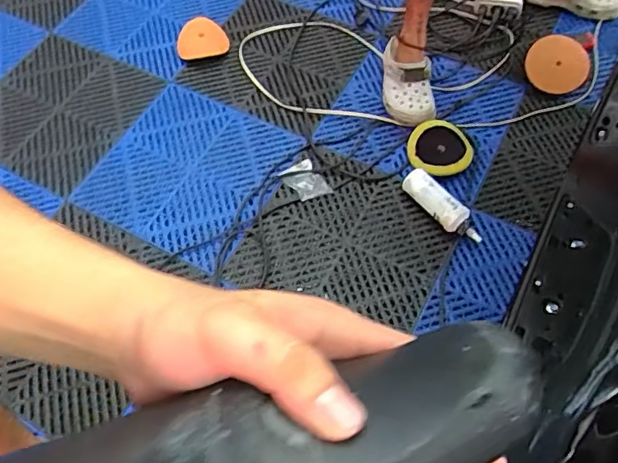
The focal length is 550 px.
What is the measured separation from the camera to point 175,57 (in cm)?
144.4

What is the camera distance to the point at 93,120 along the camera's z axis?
4.589ft

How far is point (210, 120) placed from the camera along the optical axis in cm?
135.2

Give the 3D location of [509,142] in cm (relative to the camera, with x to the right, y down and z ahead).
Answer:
(47.3, -21.1, 129.6)

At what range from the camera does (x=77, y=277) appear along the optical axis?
0.25 meters

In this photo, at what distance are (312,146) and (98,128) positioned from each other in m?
0.55

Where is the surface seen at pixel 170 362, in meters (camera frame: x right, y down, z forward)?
(-0.053, 0.050, 0.209)

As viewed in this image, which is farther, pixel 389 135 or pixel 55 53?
pixel 55 53

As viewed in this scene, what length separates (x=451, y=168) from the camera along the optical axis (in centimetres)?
122.9

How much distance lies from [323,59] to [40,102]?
2.485 ft

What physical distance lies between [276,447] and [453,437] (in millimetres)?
58

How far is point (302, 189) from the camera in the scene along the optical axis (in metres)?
1.23

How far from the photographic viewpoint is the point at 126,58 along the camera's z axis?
58.47 inches

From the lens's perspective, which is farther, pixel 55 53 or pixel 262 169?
pixel 55 53

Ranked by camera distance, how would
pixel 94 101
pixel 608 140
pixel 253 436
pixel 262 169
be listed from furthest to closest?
1. pixel 94 101
2. pixel 262 169
3. pixel 608 140
4. pixel 253 436

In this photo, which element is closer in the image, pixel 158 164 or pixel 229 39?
pixel 158 164

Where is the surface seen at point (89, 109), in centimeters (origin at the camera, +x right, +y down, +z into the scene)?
(-56.6, -31.3, 141.2)

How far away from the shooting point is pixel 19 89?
1464 mm

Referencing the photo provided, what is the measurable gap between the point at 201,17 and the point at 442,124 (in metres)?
0.71

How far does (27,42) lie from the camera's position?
1.52 m

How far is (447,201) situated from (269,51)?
650 mm

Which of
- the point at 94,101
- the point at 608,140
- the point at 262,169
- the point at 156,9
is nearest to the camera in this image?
the point at 608,140

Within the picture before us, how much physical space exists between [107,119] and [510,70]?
1.03 m
